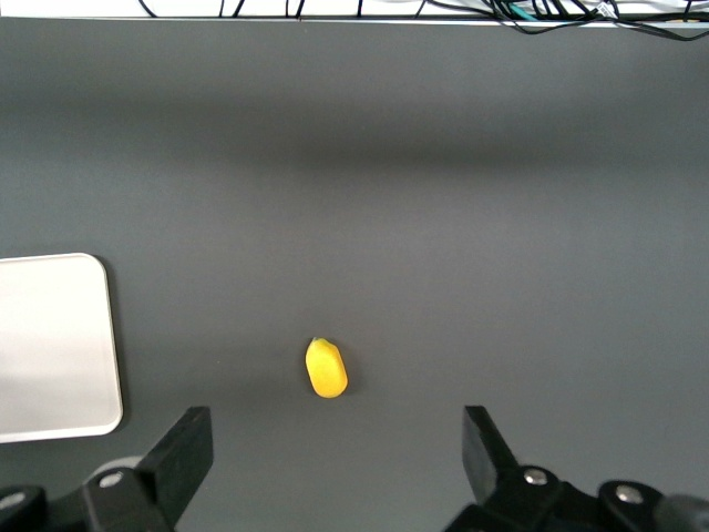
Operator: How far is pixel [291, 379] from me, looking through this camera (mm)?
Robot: 618 mm.
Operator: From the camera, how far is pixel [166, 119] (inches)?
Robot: 23.1 in.
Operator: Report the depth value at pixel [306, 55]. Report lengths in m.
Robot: 0.582 m.
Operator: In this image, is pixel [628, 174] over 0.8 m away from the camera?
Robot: No.
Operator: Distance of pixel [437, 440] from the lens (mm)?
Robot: 629 mm.
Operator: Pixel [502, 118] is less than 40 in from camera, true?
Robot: Yes.
